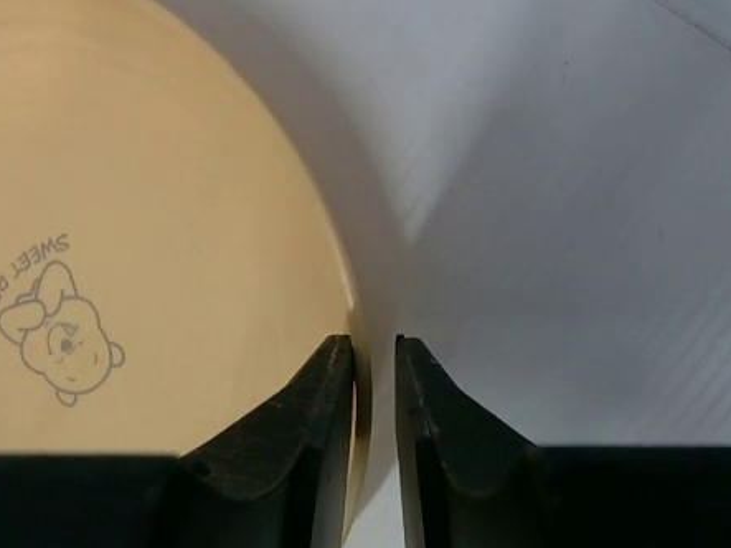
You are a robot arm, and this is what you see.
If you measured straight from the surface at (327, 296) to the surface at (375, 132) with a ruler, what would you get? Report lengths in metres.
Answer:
0.042 metres
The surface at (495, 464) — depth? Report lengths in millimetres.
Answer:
76 millimetres
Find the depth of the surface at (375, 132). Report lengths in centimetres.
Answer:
15.8 centimetres
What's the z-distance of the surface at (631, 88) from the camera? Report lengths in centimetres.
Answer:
14.0 centimetres
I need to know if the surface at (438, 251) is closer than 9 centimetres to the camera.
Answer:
no
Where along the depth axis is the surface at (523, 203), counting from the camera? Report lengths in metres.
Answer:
0.152 metres
